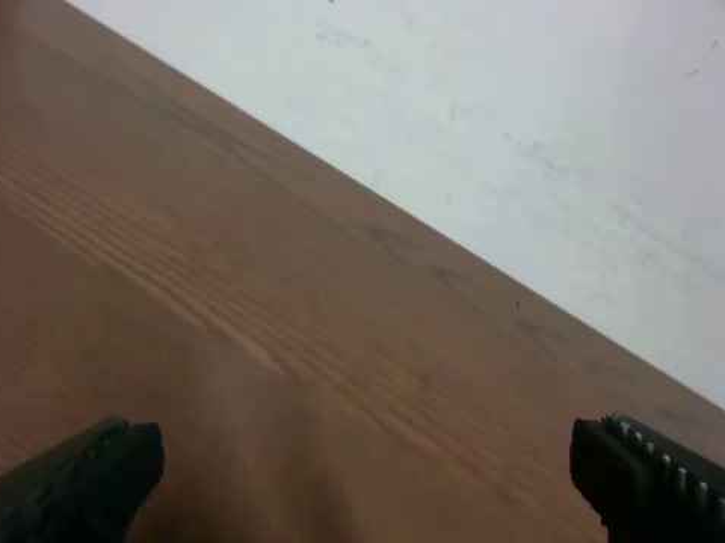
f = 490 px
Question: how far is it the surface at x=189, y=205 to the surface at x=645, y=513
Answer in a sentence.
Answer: The distance is about 395 millimeters.

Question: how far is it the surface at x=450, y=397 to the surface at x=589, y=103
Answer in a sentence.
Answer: The distance is about 362 millimeters.

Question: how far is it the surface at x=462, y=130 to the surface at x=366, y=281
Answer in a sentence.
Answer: The distance is about 232 millimeters.

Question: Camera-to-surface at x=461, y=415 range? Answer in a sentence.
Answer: The surface at x=461, y=415 sits about 372 millimeters away.

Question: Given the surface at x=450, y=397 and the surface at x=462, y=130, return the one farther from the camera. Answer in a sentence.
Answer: The surface at x=462, y=130 lies farther out.

